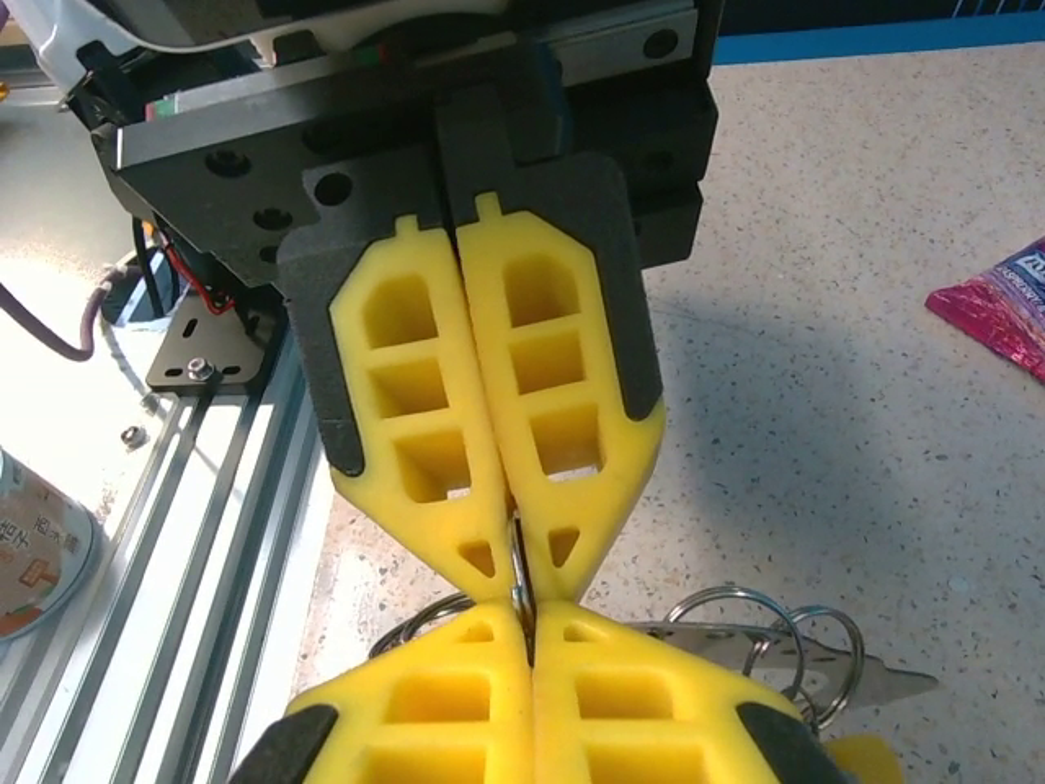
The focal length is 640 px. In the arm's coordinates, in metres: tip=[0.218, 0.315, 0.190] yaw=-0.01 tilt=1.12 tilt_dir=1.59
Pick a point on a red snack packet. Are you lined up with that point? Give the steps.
Red snack packet: at (1000, 306)
Going straight down, the gripper lands: below the picture
Offset right in the picture ≈ 0.237 m
Offset up in the picture ≈ 0.210 m
Picture right, in the arm's axes = (cos(yaw), sin(yaw)) = (cos(-0.01), sin(-0.01)) = (1.000, -0.010)
Picture up, in the arm's axes = (-sin(yaw), cos(yaw)) = (0.010, 1.000)
Move = offset right × picture right + offset up × picture up = 0.237 × (1.000, -0.010) + 0.210 × (0.010, 1.000) = (0.239, 0.208) m
New position = tip + move = (0.218, 0.315) + (0.239, 0.208) = (0.457, 0.523) m
Length of the move = √(0.239² + 0.208²) = 0.317 m
Lined up (within 0.02 m)? 0.317 ≥ 0.02, so no
